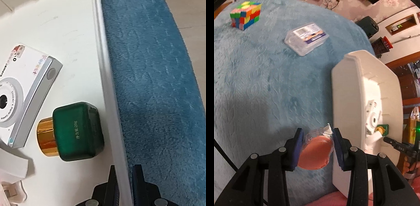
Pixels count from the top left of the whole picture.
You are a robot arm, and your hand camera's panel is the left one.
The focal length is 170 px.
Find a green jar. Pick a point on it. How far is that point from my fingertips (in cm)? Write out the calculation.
Where the fingertips would meet: pixel (127, 173), depth ≈ 12.9 cm
Green jar: pixel (76, 131), depth ≈ 10.1 cm
Ahead = object depth − fingertip depth = 10.1 − 12.9 = -2.8 cm
Right of the fingertips ≈ -3.2 cm
Down from the fingertips ≈ -3.4 cm
Total distance = √(ahead² + right² + down²) = √((-2.8)² + (-3.2)² + (-3.4)²) = 5.4 cm
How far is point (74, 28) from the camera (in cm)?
13.9
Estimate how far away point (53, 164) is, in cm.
13.9
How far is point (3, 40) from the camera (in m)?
0.14
